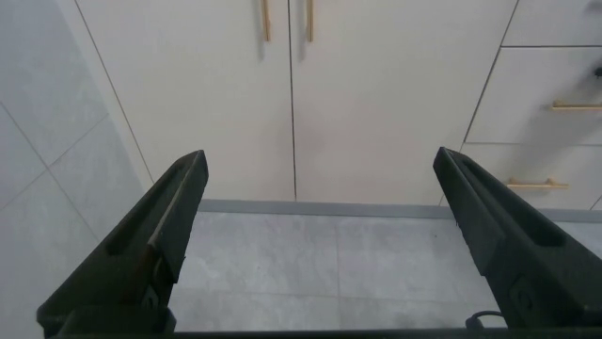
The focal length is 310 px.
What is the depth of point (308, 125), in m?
0.759
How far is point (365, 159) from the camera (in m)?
0.824
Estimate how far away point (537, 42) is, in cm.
60.7
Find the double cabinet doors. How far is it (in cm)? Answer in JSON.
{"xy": [377, 94], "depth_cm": 69.5}
